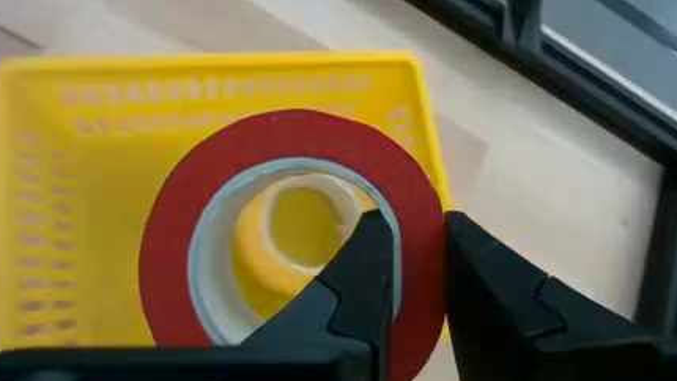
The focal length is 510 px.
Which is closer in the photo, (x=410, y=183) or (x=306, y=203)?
(x=410, y=183)

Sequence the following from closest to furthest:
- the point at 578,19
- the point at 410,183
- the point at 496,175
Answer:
1. the point at 410,183
2. the point at 496,175
3. the point at 578,19

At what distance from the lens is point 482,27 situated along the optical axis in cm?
29.0

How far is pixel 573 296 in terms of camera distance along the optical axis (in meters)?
0.070

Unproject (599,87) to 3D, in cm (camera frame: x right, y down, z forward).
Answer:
(16.0, -6.3, 29.9)

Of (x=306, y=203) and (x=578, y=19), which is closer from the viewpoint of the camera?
(x=306, y=203)

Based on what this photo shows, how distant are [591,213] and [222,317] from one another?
10.09 inches

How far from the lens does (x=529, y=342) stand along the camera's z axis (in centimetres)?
6.1

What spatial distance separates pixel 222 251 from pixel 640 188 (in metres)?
0.291

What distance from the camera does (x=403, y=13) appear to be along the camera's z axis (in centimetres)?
29.8

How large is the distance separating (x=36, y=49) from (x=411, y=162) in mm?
205

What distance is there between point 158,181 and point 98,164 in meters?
0.025

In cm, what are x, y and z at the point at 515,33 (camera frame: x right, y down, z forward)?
(10.2, -9.0, 28.2)

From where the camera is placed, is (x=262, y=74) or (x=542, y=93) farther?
(x=542, y=93)

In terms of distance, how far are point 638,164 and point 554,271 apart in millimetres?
102

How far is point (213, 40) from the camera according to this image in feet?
0.858

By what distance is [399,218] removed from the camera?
10.8 centimetres

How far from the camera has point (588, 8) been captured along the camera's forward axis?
1198 mm

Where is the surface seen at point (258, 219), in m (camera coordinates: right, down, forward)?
(-0.034, 0.012, 0.225)

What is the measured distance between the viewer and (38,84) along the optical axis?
0.604ft

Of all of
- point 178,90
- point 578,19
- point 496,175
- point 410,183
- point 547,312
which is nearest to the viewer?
point 547,312

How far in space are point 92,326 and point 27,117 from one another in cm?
8.3

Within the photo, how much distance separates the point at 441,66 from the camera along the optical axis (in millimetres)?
298
